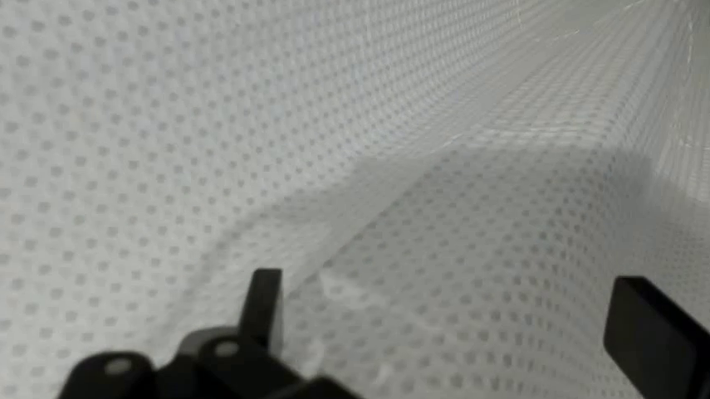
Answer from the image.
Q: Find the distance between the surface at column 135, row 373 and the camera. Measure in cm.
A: 10.2 centimetres
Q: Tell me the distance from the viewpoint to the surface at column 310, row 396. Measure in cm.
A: 9.2 centimetres
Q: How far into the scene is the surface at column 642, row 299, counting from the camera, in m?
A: 0.145 metres
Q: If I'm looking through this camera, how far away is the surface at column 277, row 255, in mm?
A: 253 millimetres
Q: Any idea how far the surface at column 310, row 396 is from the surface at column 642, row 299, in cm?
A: 9.2 centimetres
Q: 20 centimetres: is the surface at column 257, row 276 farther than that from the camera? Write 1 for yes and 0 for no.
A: 0
